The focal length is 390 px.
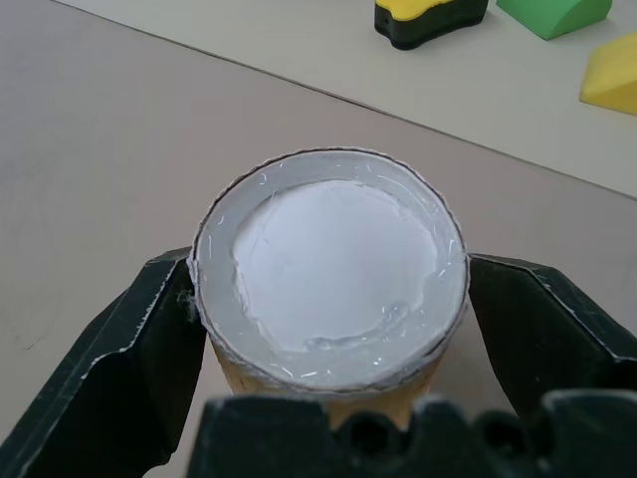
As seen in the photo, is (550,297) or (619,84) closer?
(550,297)

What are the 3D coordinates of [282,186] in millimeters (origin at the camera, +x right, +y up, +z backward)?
(-7, 11, -85)

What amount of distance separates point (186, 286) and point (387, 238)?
0.041 m

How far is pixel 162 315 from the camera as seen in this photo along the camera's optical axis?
0.066 meters

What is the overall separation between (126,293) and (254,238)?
2.5 centimetres

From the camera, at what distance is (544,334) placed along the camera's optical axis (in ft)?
0.223

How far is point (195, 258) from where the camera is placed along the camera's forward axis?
74 millimetres

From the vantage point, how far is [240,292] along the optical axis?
0.071 meters

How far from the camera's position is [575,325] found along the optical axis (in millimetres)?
62

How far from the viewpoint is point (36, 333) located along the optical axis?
0.152 meters

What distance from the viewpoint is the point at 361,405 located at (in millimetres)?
62

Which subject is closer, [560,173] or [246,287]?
[246,287]

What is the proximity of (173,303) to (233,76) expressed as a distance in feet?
0.720

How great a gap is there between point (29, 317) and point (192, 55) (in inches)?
7.79

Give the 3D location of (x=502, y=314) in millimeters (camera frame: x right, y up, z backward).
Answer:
(39, -16, -81)

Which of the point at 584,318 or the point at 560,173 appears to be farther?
the point at 560,173

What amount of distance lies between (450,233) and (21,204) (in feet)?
0.680

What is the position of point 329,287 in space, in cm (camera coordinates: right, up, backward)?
(0.3, -0.9, -7.4)

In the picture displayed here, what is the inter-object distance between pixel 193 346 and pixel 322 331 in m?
0.029

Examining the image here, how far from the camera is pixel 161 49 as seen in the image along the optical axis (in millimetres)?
277

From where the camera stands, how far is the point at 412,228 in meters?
0.080
